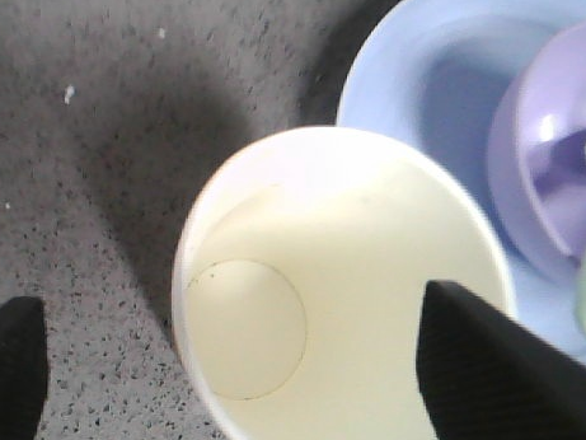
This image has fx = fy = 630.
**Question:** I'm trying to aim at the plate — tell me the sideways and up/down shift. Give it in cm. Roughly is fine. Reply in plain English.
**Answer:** It needs 10 cm right and 0 cm up.

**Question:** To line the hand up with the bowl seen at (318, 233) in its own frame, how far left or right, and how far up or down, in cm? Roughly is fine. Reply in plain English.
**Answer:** The sideways and vertical offset from the gripper's axis to the bowl seen at (318, 233) is 3 cm right and 3 cm down.

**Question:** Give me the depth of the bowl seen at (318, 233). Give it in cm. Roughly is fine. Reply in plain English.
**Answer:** The bowl seen at (318, 233) sits about 22 cm away.

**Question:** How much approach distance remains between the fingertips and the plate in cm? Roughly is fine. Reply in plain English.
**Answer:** 21 cm from the fingertips.

